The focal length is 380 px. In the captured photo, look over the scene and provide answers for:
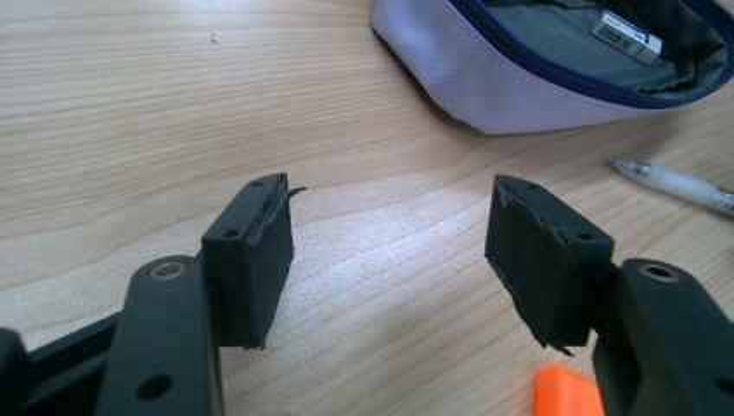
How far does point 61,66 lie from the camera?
0.131m

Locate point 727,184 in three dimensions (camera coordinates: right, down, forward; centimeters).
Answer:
(21.0, -1.4, 21.7)

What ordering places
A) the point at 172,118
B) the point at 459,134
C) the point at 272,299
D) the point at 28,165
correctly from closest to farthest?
the point at 272,299 < the point at 28,165 < the point at 172,118 < the point at 459,134

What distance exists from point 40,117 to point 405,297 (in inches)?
5.16

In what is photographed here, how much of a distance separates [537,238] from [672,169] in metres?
0.188

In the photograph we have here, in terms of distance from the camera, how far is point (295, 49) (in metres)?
0.169

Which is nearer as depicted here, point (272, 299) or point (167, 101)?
point (272, 299)

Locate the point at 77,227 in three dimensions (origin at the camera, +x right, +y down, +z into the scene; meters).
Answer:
(-0.083, 0.006, 0.106)

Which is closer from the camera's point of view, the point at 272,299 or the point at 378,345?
the point at 272,299

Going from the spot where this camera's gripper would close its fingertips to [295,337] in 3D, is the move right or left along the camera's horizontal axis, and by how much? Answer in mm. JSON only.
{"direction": "left", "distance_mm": 25}

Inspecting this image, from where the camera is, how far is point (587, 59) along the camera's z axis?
0.229 meters

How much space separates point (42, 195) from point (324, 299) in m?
0.087

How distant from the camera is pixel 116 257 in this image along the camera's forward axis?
0.345 ft

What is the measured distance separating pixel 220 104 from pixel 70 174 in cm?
5.3

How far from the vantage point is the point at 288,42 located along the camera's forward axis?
0.170 metres

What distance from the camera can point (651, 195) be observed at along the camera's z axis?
7.52 inches

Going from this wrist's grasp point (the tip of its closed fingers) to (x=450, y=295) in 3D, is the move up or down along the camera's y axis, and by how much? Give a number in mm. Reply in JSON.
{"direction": "down", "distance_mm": 35}

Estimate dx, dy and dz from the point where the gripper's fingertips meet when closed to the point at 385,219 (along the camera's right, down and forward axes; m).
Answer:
(0.002, 0.009, 0.029)

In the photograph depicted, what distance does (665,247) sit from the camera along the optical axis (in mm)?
174

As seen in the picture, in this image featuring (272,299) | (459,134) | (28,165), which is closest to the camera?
(272,299)

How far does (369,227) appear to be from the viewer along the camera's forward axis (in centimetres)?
13.4

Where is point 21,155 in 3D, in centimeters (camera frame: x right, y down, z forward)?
(-10.4, -1.6, 11.2)

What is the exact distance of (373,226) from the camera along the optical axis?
13.4 centimetres

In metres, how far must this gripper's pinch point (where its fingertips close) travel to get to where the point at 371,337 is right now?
0.044

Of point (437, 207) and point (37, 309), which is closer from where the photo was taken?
point (37, 309)

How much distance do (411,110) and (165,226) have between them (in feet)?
0.365

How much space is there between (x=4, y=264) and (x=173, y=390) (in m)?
0.086
